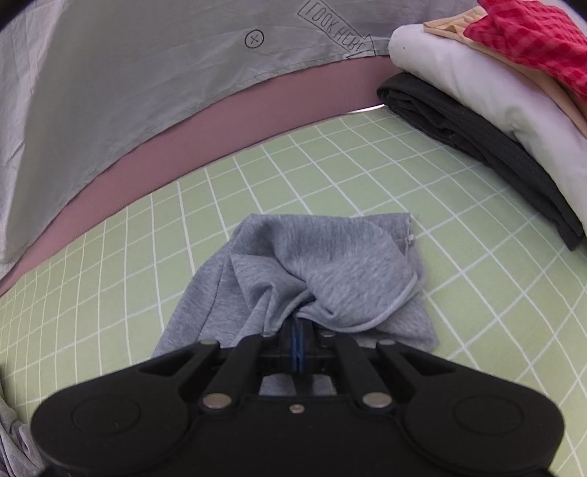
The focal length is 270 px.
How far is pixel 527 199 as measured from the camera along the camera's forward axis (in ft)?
0.669

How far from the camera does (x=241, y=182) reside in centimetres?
28.4

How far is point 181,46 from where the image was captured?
21.8 centimetres

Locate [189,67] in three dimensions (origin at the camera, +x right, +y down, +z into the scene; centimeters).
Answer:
(-12.7, -21.7, 24.3)

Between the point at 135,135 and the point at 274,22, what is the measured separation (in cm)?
21.9

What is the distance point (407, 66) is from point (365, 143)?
126 mm

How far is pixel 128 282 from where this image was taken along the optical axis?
225 mm

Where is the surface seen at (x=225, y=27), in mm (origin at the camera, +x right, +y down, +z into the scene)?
(-85, -260, 223)

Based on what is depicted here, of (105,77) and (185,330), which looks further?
(105,77)

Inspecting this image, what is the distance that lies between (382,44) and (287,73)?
6.36 inches

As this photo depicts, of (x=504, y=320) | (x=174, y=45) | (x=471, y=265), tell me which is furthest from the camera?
(x=174, y=45)

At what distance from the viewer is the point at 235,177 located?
11.47 inches

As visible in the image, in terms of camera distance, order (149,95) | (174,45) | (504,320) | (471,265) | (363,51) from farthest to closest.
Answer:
(363,51) → (149,95) → (174,45) → (471,265) → (504,320)

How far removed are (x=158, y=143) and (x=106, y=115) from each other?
3.19 inches

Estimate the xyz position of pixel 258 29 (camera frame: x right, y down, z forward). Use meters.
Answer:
(-0.049, -0.270, 0.242)

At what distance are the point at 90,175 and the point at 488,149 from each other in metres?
0.464

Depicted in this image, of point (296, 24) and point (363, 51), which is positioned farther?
point (363, 51)

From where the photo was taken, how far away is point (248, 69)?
0.907ft

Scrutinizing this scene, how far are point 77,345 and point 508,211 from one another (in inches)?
17.46

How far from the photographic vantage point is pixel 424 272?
0.187 metres

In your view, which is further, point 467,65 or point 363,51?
point 363,51

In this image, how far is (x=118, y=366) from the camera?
0.574 feet

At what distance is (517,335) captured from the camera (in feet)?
0.474
